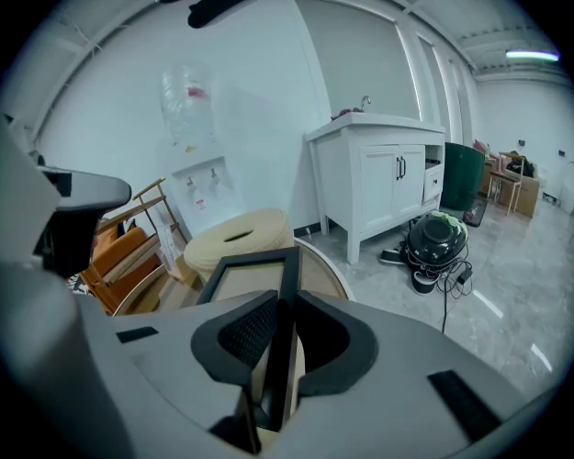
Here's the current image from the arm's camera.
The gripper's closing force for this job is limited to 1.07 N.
Next: point (x=247, y=133) or point (x=371, y=151), which is closer to the camera? Answer: point (x=371, y=151)
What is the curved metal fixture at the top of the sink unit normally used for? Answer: It is a faucet, used to turn on and direct running water.
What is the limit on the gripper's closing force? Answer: 1.07 N
The white cabinet near (x=378, y=175) is it farther from camera than point (x=222, y=131)? Answer: nope
Looking at this photo, is point (x=332, y=158) farther from the camera than point (x=342, y=232)? Answer: nope
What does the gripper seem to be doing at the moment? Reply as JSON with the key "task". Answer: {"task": "gripping or handling a dark rectangular frame"}
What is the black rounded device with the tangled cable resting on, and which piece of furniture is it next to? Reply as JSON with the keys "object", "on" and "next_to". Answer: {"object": "black rounded device with cable", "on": "floor", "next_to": "white cabinet"}
